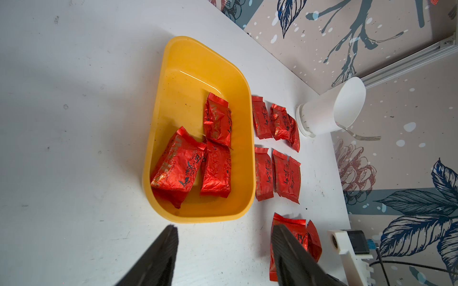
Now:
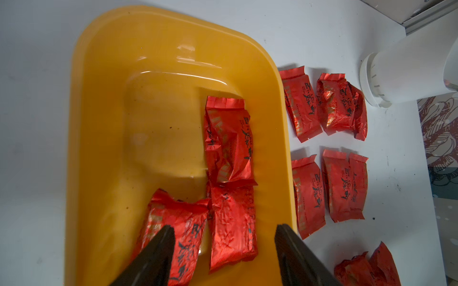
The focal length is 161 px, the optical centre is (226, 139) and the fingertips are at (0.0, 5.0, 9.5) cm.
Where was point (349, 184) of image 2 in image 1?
[288, 174]
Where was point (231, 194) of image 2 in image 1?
[218, 148]
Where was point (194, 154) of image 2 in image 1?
[196, 123]
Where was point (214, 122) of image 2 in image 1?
[212, 107]
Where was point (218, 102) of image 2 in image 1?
[214, 98]
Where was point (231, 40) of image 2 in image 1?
[227, 66]
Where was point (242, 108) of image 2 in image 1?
[226, 106]
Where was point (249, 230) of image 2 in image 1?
[227, 171]
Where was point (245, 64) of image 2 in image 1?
[232, 81]
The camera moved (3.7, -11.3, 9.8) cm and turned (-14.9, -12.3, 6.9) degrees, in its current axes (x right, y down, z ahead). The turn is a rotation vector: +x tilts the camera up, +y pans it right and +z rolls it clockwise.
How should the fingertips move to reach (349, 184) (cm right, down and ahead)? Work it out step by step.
Same point in image 1: (288, 174)
Lens distortion: small
Without the rotation = (288, 174) rotated by (14.9, 12.3, -6.9) degrees = (332, 122)
Disparity in y = 122 − 184 = -62 px
Pixels from centre = 122 − 139 = -17 px
Depth = (focal length × move down − pixels from centre × move ahead) ÷ disparity = (161 × (-11.3) − (-17) × 9.8) ÷ (-62) = (-1819.3 − (-166.6)) ÷ (-62) = -1652.7 ÷ (-62) = 26.7 cm
Right of the camera ≈ 20.5 cm
Down from the camera ≈ 6.9 cm
Offset = (right, down, depth) − fingertips = (20.5, 6.9, 26.7) − (0.0, 5.0, 9.5) = (20.5, 1.9, 17.2) cm
Is that point where the fingertips would close? no
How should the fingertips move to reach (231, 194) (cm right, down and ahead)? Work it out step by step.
Same point in image 1: (218, 148)
Lens distortion: small
Without the rotation = (218, 148) rotated by (14.9, 12.3, -6.9) degrees = (252, 104)
Disparity in y = 104 − 194 = -90 px
Pixels from centre = 104 − 139 = -35 px
Depth = (focal length × move down − pixels from centre × move ahead) ÷ disparity = (161 × (-11.3) − (-35) × 9.8) ÷ (-90) = (-1819.3 − (-343)) ÷ (-90) = -1476.3 ÷ (-90) = 16.4 cm
Right of the camera ≈ 0.5 cm
Down from the camera ≈ 5.2 cm
Offset = (right, down, depth) − fingertips = (0.5, 5.2, 16.4) − (0.0, 5.0, 9.5) = (0.5, 0.2, 6.9) cm
Is that point where the fingertips would close? no
